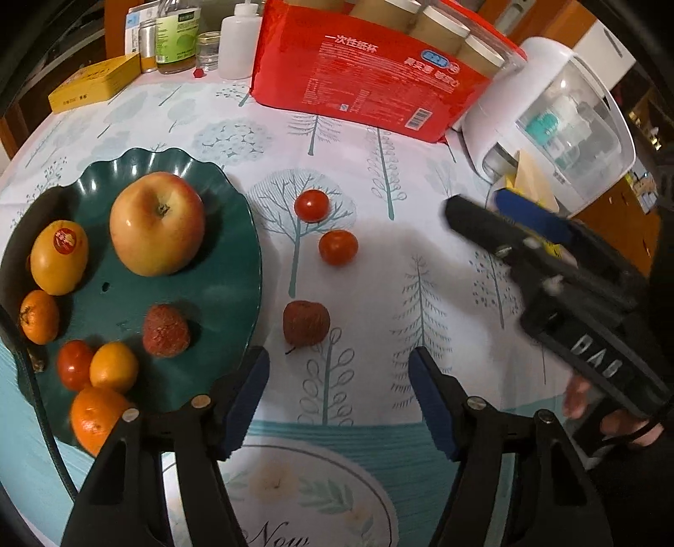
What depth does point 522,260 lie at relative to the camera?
80 mm

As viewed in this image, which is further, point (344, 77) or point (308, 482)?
point (344, 77)

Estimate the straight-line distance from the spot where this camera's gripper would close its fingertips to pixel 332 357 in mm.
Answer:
47

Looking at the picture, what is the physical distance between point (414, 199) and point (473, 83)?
177mm

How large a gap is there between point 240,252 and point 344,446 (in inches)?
5.88

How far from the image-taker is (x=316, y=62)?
196 millimetres

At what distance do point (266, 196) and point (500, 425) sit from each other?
0.721ft

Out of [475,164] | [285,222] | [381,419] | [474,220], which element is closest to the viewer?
[474,220]

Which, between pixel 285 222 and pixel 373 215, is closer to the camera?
pixel 285 222

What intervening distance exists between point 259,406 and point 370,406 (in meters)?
0.077

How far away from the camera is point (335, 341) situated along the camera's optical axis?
0.180 meters

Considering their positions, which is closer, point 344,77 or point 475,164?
point 344,77

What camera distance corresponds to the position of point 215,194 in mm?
171

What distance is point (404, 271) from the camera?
22.0cm

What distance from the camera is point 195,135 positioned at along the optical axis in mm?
211

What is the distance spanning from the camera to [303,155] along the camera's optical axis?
0.782 ft

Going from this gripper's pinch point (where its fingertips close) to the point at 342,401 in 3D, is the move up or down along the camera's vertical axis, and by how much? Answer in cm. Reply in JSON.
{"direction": "down", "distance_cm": 4.5}

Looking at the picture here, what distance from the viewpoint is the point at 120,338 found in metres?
0.127

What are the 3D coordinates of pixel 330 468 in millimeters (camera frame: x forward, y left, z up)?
(144, 4, -125)

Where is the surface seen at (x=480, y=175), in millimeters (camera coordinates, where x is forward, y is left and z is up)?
(334, -227, 172)

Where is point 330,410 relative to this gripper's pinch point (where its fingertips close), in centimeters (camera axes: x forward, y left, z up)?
(3.0, 0.3, -5.0)

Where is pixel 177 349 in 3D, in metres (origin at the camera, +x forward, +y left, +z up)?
(0.125, 0.090, -0.036)

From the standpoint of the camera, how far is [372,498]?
141mm

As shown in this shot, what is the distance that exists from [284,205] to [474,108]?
14.62 inches

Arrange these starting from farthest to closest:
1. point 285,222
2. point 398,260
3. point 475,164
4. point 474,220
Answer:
point 475,164 → point 398,260 → point 285,222 → point 474,220

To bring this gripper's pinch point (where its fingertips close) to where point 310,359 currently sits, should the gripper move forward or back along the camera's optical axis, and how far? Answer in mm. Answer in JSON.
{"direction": "forward", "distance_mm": 39}

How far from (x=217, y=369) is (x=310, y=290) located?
0.285 ft
